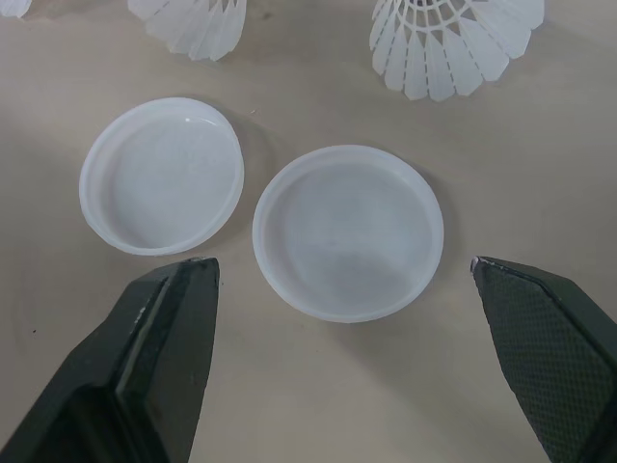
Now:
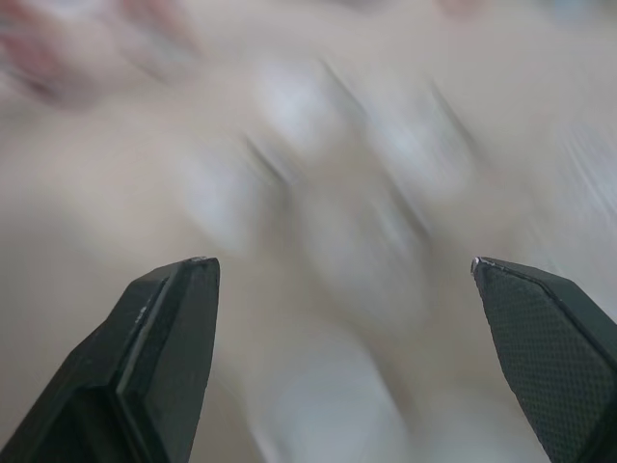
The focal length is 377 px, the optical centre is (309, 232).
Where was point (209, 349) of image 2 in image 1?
on the gripper
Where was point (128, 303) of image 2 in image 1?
on the gripper
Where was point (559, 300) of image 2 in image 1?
on the gripper
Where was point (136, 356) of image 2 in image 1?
on the gripper
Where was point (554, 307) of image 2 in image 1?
on the gripper
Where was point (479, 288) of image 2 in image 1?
on the gripper
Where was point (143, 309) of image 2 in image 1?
on the gripper
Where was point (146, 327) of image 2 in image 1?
on the gripper
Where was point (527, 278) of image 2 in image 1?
on the gripper
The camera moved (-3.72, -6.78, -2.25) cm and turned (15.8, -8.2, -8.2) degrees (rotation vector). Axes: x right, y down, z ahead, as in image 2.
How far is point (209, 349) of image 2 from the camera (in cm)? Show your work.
Match in image 1: it moves with the camera, so can't triangulate
Estimated depth ≈ 9.0 cm
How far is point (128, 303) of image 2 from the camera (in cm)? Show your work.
Match in image 1: it moves with the camera, so can't triangulate
Estimated depth ≈ 6.8 cm
